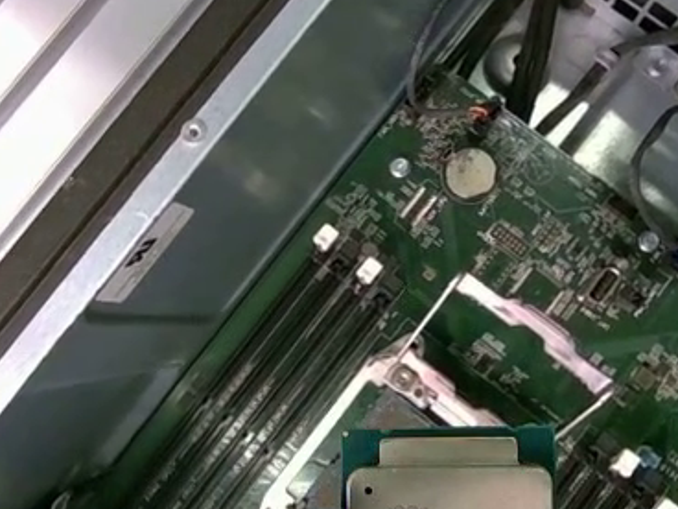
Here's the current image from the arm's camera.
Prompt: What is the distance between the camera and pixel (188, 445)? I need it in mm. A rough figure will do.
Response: 288

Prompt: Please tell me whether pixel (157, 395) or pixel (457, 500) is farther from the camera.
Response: pixel (157, 395)

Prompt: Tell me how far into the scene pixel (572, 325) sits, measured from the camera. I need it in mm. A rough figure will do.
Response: 275

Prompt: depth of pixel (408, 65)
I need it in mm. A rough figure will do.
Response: 270

